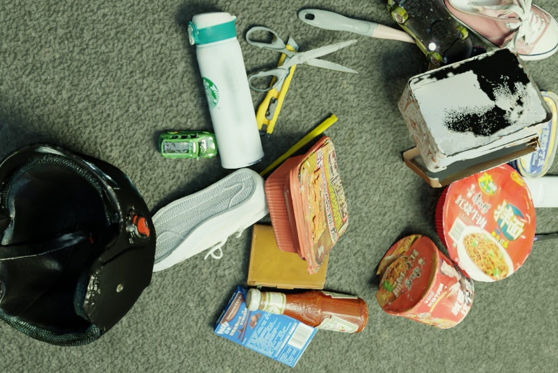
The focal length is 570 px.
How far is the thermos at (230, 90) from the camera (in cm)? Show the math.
Edge pixels: (209, 12), (241, 167)
Physical size across the line of sight ≈ 23.1 cm
Size in pixels = √((241 - 209)² + (167 - 12)²) = 158 px
Depth = focal length × physical size / size in pixels = 570 × 23.1 / 158 = 83.3 cm
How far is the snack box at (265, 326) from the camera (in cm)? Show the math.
Edge pixels: (224, 307), (304, 352)
Physical size across the line of sight ≈ 15.3 cm
Size in pixels = √((304 - 224)² + (352 - 307)²) = 92 px
Depth = focal length × physical size / size in pixels = 570 × 15.3 / 92 = 94.8 cm
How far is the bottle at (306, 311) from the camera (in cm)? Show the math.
Edge pixels: (246, 296), (368, 316)
Physical size across the line of sight ≈ 20.3 cm
Size in pixels = √((368 - 246)² + (316 - 296)²) = 124 px
Depth = focal length × physical size / size in pixels = 570 × 20.3 / 124 = 93.3 cm
